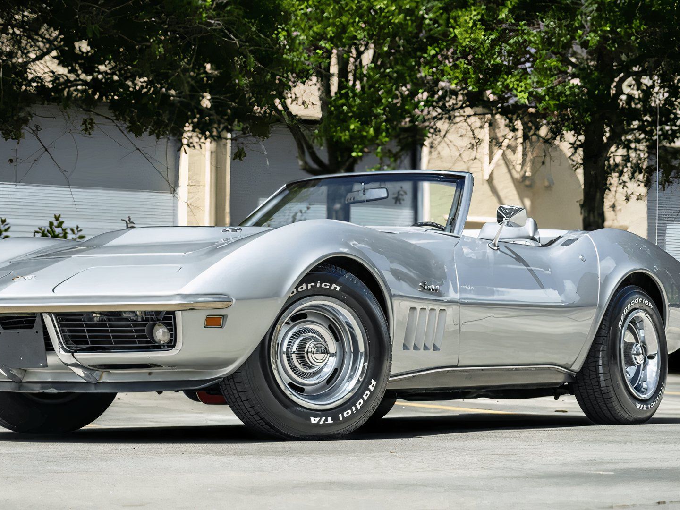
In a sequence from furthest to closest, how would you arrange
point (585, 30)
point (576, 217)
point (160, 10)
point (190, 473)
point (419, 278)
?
point (576, 217) → point (585, 30) → point (160, 10) → point (419, 278) → point (190, 473)

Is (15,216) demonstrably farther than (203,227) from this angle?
Yes

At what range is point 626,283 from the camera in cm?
721

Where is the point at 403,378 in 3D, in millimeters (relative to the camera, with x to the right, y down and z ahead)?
(295, 567, 5751)

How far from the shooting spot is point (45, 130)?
828 inches

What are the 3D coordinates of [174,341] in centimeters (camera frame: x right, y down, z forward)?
(-66, 35, 498)

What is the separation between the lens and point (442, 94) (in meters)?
16.3

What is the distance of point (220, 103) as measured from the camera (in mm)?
13153

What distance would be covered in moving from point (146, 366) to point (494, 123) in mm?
19069

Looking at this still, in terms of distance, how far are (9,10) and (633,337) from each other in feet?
26.2

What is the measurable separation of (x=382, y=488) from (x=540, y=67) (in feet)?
39.5

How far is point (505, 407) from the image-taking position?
901 centimetres

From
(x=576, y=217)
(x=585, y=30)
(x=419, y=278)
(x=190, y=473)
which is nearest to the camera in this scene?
(x=190, y=473)

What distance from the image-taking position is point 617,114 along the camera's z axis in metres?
15.5

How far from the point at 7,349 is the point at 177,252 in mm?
826

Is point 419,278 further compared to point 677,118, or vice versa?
point 677,118

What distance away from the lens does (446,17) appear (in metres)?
14.9

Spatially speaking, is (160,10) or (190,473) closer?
(190,473)

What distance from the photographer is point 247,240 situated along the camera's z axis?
17.5ft

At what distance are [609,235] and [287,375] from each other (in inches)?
106

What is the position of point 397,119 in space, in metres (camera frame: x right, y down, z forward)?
(0.69, -1.62, 14.96)

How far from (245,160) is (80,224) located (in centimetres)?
343

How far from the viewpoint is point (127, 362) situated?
5033 mm
